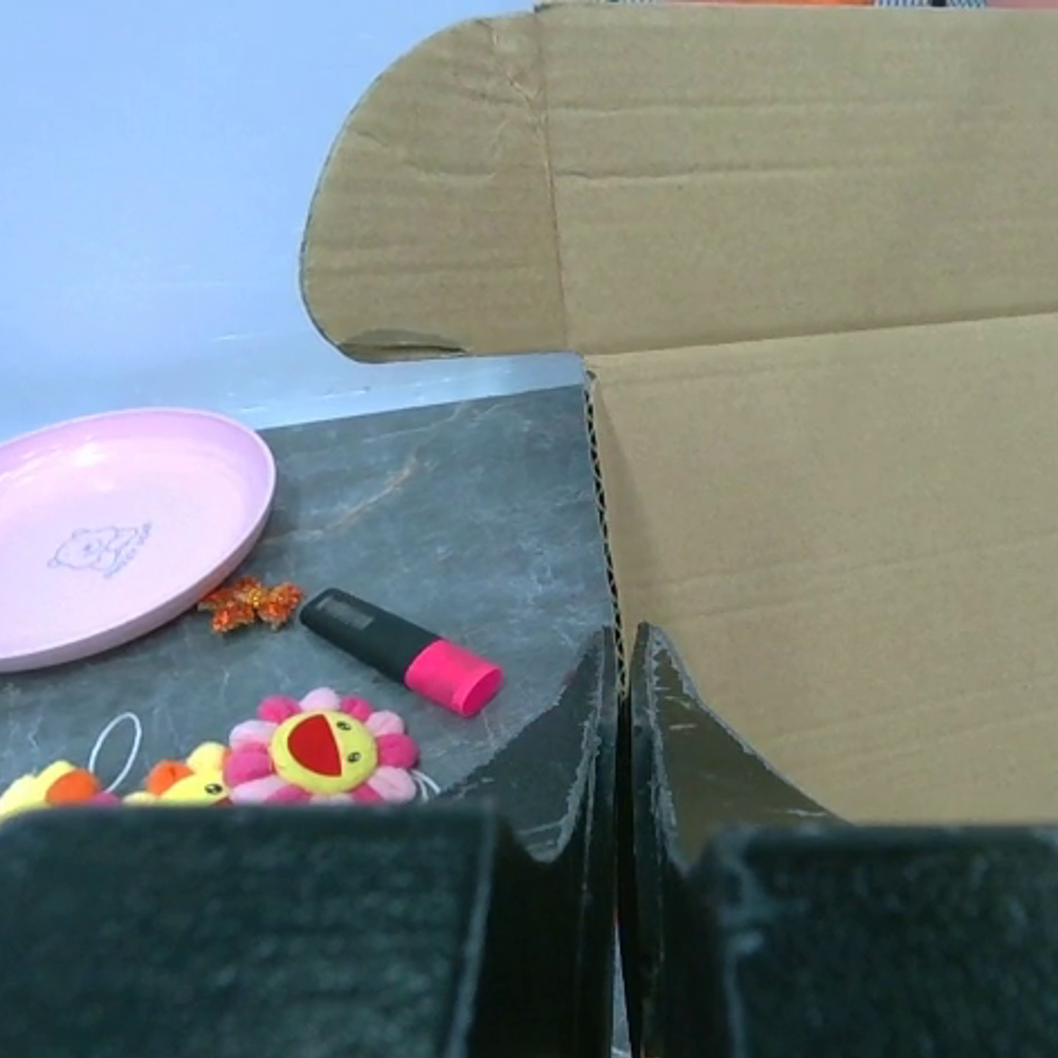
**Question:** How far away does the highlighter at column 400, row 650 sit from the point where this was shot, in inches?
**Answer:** approximately 14.9 in

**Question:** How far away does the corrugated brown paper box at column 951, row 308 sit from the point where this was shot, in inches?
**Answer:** approximately 6.9 in

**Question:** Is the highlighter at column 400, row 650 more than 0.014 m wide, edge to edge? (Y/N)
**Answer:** Y

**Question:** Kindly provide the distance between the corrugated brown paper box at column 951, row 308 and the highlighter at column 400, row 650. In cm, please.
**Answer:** approximately 27.8 cm

